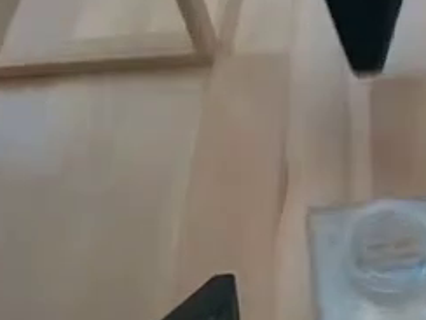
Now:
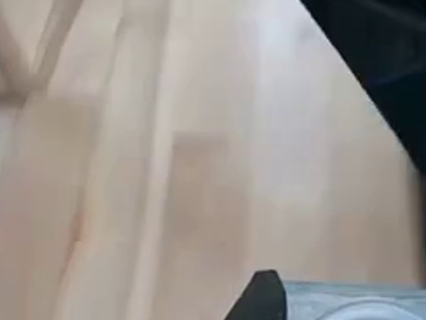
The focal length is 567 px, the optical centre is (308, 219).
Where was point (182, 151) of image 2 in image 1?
[380, 91]
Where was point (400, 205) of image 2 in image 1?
out of view
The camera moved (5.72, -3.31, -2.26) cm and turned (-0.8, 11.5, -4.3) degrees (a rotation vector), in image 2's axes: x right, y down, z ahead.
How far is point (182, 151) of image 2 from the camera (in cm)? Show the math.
Same point in image 1: (380, 91)
Lens distortion: small
Corrected for the turn = (380, 91) rotated by (0.8, -11.5, 4.3) degrees = (276, 85)
Shift in x = 276 - 182 = 94 px
Pixels from centre = 276 - 308 = -32 px
Depth = (focal length × move right - pixels from centre × move ahead) / shift = (567 × 5.72 - (-32) × (-2.26)) / 94 = (3243.24 - 72.32) / 94 = 3170.92 / 94 = 33.7 cm
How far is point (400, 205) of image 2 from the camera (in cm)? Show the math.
Same point in image 1: out of view, so can't triangulate
Estimated depth ≈ 33.3 cm
